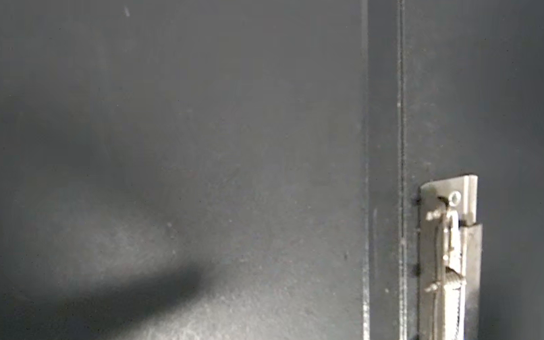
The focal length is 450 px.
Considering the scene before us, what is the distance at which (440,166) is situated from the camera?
17.2cm

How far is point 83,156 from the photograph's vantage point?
3.79 inches

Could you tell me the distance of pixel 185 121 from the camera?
11.1 centimetres

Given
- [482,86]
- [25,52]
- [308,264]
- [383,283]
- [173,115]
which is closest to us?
[25,52]

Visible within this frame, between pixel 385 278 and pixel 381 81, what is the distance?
60 mm

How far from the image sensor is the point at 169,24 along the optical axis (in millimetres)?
107

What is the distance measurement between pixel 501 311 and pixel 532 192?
48 millimetres

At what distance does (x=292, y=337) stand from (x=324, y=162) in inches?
1.97

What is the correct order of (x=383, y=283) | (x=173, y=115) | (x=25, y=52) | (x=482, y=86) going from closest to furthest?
(x=25, y=52), (x=173, y=115), (x=383, y=283), (x=482, y=86)

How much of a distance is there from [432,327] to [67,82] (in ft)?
0.488

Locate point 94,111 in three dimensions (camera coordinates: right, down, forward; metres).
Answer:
(-0.040, -0.012, 0.098)

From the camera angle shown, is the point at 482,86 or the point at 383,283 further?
the point at 482,86

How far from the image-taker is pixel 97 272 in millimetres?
99

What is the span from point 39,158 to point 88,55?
0.024 m

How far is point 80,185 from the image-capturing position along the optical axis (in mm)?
96

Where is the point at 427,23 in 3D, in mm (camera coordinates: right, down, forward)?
(48, -44, 161)

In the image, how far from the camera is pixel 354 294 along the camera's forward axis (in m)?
0.151

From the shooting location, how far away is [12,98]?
0.286ft

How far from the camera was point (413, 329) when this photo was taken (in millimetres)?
173

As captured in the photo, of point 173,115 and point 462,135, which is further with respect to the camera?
point 462,135

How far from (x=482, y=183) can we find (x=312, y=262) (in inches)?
3.33

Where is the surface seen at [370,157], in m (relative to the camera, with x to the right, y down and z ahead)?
(0.030, -0.003, 0.151)
